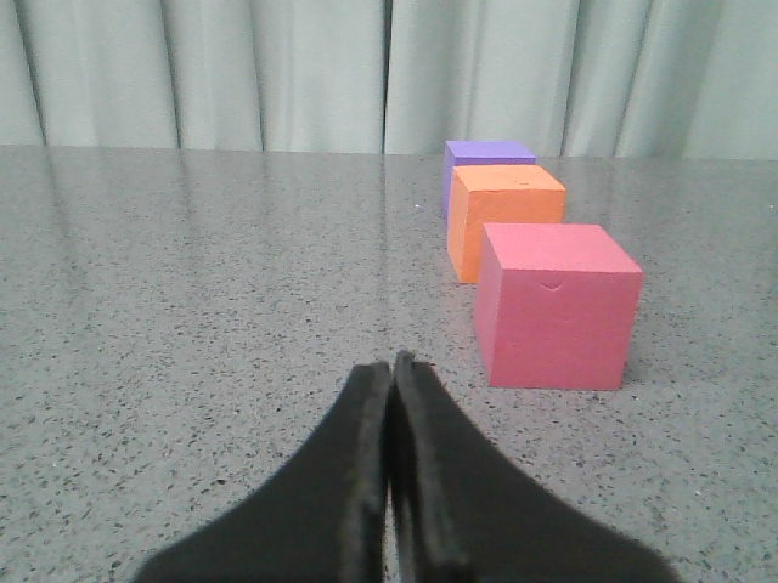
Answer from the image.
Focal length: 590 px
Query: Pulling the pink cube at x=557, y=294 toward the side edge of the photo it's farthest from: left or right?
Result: left
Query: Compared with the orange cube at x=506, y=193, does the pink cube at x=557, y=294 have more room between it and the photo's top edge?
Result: yes
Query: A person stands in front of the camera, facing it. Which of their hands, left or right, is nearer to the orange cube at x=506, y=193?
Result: left
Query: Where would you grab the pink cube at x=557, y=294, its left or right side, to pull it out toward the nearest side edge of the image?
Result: right
